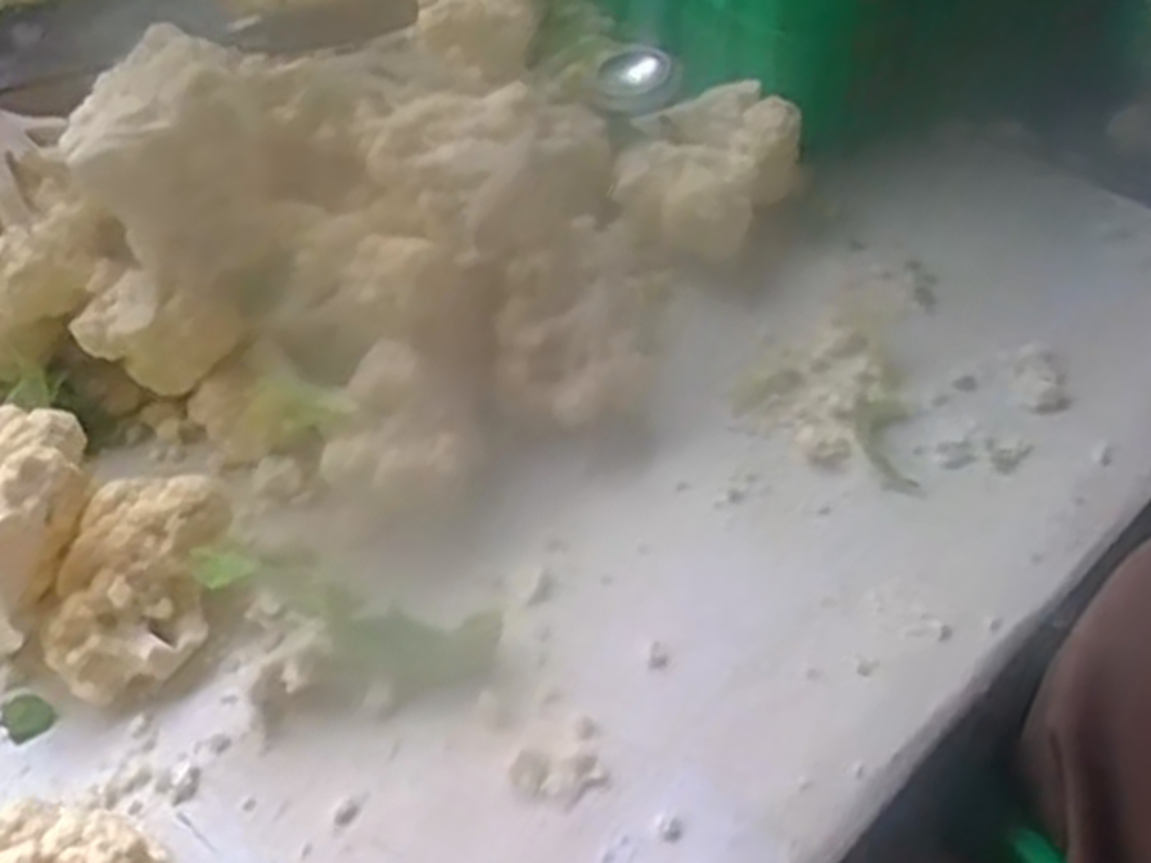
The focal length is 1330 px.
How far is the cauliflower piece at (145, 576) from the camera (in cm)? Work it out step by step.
Edge pixels: (116, 479), (116, 701)
Actual size ≈ 9.6 cm
Size in the image = 701 − 479 = 222 px
Depth = focal length × actual size / size in the image = 1330 × 9.6 / 222 = 57.5 cm
